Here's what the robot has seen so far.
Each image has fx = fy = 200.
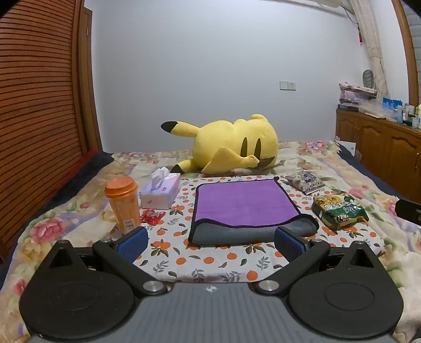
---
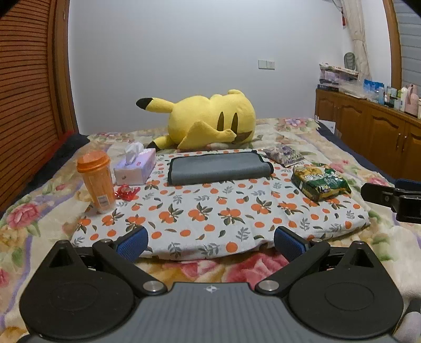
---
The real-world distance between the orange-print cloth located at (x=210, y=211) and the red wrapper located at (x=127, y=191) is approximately 230 mm.
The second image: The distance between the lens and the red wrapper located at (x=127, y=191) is 481 mm.
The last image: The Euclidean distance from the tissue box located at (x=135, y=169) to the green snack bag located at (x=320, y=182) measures 494 mm.
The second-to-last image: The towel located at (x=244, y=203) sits 570 mm from the camera.
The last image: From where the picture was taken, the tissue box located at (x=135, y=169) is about 510 mm away.
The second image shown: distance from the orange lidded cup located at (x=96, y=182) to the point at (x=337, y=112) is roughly 1916 mm
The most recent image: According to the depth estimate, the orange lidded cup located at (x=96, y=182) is 373 mm from the camera.
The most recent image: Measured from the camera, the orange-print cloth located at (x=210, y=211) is 425 mm away.
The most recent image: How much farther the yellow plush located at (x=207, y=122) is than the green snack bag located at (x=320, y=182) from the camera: 328 mm.
